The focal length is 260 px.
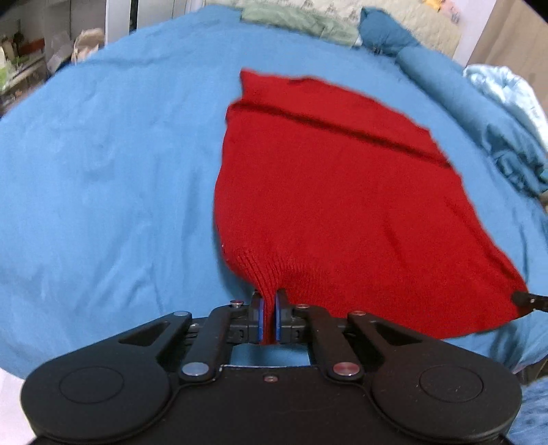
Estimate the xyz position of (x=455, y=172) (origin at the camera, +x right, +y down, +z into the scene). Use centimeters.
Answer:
(36.7, -13.3, 39.5)

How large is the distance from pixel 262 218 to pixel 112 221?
13.3cm

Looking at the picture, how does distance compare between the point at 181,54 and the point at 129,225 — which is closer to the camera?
the point at 129,225

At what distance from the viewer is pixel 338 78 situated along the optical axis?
0.557m

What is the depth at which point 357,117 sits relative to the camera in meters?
0.394

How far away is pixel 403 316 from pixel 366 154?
9.17 inches

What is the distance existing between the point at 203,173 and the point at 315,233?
127 millimetres

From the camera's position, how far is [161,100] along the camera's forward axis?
31.5 cm

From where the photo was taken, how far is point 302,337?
103mm

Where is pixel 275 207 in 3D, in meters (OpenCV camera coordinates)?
(0.004, -0.028, 0.229)

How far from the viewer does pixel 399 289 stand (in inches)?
8.09

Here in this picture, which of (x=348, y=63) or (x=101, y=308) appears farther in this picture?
(x=348, y=63)

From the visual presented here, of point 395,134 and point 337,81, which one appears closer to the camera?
point 395,134

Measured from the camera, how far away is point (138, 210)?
204 millimetres

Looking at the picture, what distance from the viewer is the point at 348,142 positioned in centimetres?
33.5

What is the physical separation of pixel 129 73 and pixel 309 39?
0.911 meters

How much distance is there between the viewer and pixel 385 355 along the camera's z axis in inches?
2.54

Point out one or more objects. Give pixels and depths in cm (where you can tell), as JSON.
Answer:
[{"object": "pale quilted pillow", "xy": [411, 17]}, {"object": "blue sheet", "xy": [102, 178], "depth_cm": 21.4}, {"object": "blue bolster", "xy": [441, 79], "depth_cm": 69.3}, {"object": "green cloth", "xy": [301, 22], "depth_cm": 93.9}]
